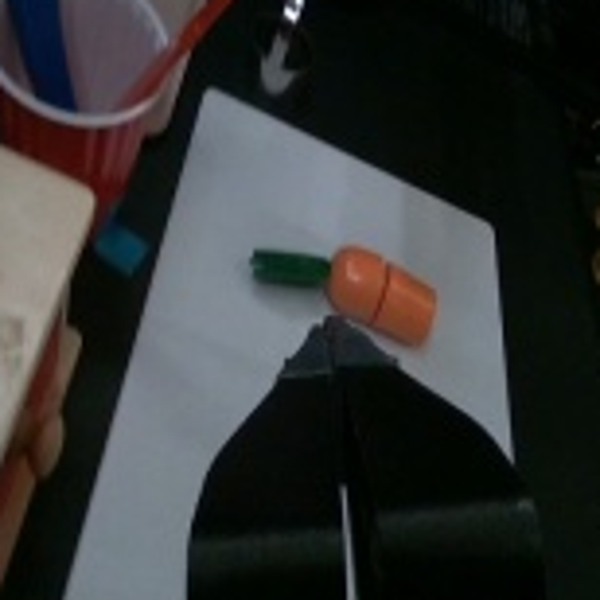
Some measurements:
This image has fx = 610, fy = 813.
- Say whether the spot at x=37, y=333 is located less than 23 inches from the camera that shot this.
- yes
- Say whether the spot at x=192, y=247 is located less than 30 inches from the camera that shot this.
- yes
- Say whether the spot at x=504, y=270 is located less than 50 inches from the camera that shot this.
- yes
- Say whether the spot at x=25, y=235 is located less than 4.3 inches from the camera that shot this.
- no
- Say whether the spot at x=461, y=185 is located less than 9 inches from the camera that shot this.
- no
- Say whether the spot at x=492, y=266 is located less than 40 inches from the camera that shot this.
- yes
